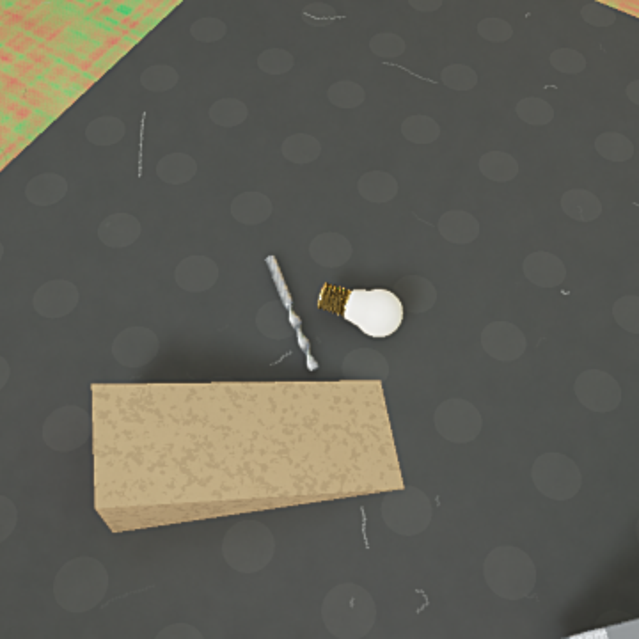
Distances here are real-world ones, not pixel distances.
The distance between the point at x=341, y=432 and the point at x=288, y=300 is 0.062 m.
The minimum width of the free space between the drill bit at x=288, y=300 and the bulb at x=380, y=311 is 0.009 m.
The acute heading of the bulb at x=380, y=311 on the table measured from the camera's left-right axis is 19 deg.
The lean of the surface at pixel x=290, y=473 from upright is 74 deg.
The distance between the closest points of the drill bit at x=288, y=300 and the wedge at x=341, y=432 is 0.007 m.
